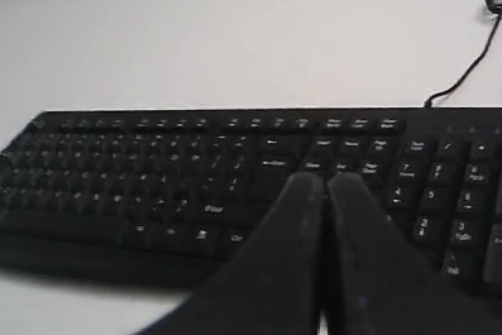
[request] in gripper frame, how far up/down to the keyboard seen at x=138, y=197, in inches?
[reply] Move 6 inches down.
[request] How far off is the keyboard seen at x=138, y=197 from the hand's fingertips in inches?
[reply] The keyboard lies roughly 13 inches from the fingertips.
